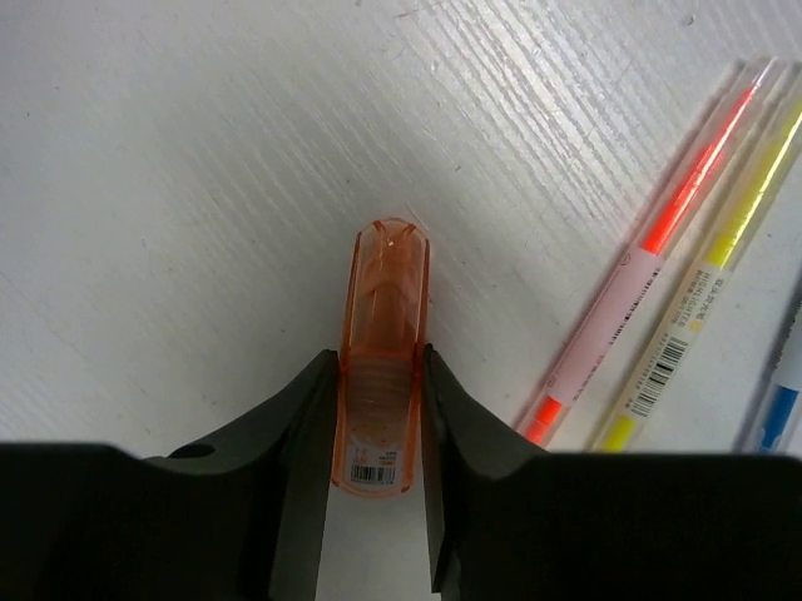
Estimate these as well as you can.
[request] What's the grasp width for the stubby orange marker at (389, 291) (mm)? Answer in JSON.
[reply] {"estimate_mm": 23}
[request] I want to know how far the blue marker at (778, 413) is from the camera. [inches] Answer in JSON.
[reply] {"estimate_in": 5.5}
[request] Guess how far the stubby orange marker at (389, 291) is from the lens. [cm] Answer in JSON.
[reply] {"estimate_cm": 13.4}
